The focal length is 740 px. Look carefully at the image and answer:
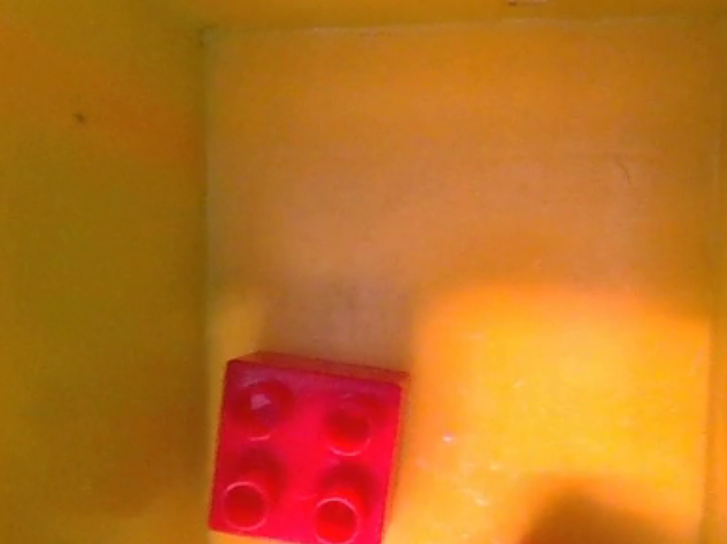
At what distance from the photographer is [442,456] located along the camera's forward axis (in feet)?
0.470

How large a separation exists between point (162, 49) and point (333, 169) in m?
0.038

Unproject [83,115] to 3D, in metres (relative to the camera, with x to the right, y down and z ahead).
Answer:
(-0.039, -0.022, 0.106)

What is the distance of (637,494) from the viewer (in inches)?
5.37

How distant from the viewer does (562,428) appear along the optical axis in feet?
0.457

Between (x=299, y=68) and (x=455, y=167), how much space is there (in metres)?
0.036

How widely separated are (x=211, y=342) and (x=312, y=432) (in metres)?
0.035

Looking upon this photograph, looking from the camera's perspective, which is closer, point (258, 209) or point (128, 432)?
point (128, 432)

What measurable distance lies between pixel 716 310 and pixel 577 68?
0.169 feet

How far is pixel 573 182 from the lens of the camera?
0.460 feet

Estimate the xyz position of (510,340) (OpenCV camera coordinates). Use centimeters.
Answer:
(2.8, 1.3, 14.1)

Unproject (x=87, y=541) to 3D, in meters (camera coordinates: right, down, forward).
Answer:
(-0.040, 0.039, 0.104)

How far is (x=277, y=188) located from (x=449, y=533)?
7.7 cm

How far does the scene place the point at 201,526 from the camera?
5.73 inches

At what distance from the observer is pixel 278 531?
0.127 m

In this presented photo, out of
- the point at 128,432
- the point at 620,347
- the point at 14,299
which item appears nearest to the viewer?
the point at 14,299

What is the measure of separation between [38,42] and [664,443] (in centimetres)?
12.2

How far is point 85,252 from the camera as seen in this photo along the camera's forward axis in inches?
4.17

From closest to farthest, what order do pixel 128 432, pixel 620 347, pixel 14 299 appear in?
pixel 14 299 → pixel 128 432 → pixel 620 347

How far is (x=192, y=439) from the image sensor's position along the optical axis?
141mm

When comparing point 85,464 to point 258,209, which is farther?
point 258,209

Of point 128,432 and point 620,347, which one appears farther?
point 620,347

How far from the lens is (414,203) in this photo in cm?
14.6
